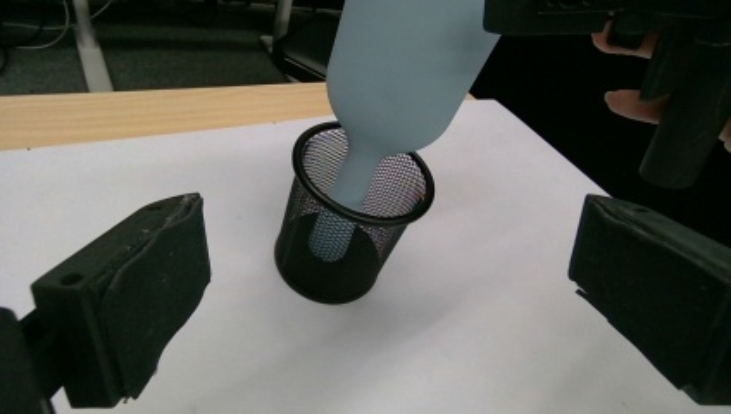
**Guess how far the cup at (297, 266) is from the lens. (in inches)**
Roughly 9.9 in from the viewpoint.

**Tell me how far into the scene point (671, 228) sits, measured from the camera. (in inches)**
The depth is 2.9 in.

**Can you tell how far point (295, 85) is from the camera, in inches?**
Point (295, 85) sits about 19.3 in away.

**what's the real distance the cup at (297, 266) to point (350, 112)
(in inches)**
Around 4.4 in.

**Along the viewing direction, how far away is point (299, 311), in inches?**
10.1 in from the camera.

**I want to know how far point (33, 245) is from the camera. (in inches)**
Roughly 9.1 in from the viewpoint.

